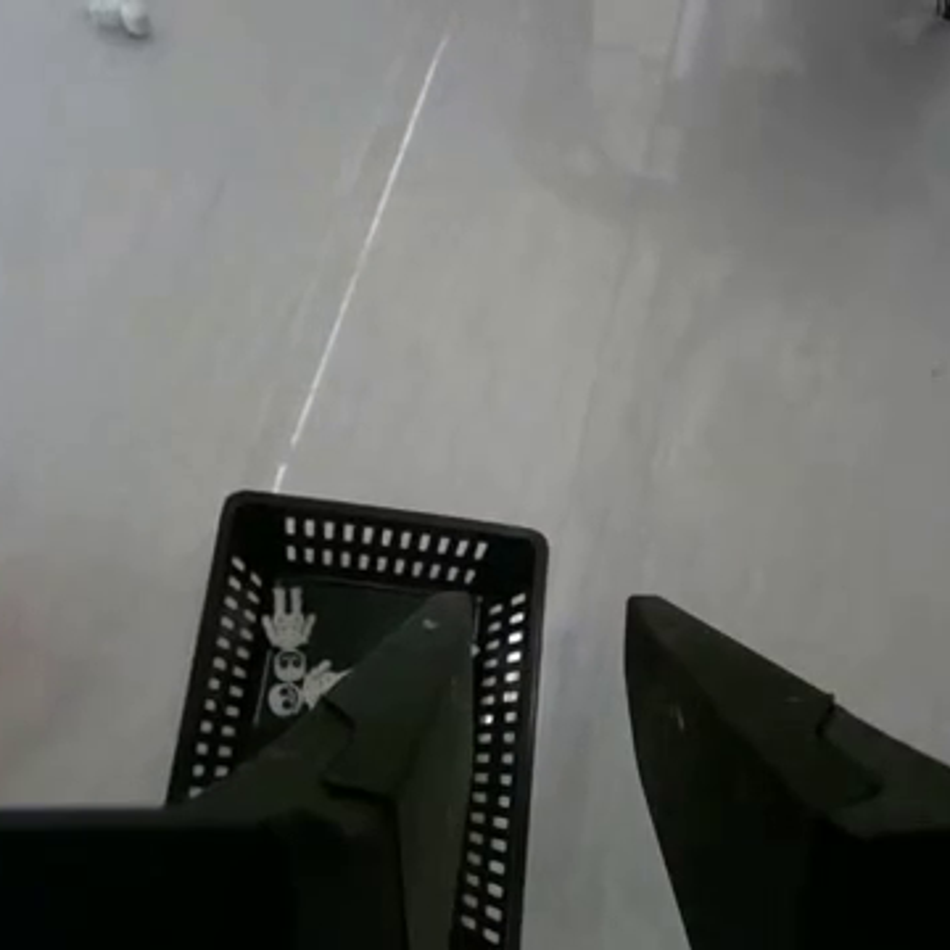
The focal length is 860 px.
the black tray at [376, 566] offset left or right of the fingertips (cm): left by 4.8
fingertip approach offset of the black tray at [376, 566] (cm): 20.0
